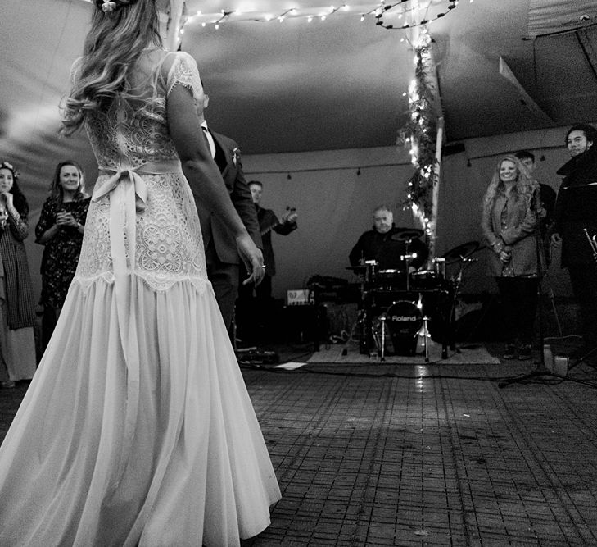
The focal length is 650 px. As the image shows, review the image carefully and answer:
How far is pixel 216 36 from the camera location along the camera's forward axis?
6.77m

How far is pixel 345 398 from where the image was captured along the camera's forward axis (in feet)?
13.4

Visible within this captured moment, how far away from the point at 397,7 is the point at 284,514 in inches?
229

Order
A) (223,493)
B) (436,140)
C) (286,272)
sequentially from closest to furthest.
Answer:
1. (223,493)
2. (436,140)
3. (286,272)

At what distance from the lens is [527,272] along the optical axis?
604cm

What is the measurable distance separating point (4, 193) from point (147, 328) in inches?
156

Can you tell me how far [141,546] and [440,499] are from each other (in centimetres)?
104

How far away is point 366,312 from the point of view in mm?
6531

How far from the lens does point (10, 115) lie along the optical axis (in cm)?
570

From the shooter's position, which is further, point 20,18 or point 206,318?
point 20,18

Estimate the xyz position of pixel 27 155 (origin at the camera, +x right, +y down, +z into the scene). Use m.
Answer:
(-2.58, -1.12, 6.18)

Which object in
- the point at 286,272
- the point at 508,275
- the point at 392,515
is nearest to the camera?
the point at 392,515

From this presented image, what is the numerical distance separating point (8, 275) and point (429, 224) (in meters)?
4.60

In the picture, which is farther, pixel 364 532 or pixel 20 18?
pixel 20 18

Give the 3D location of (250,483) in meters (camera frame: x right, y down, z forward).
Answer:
(-0.13, 0.56, 1.74)

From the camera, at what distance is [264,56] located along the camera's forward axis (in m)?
7.10

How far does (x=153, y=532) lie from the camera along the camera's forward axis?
155 cm

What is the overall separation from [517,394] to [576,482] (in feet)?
5.89

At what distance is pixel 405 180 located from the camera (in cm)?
911

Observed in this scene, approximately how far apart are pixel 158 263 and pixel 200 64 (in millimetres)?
5853

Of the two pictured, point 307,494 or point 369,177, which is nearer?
point 307,494

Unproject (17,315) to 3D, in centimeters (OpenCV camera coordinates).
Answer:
(-219, 33, 506)

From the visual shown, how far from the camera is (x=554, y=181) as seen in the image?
26.9 ft
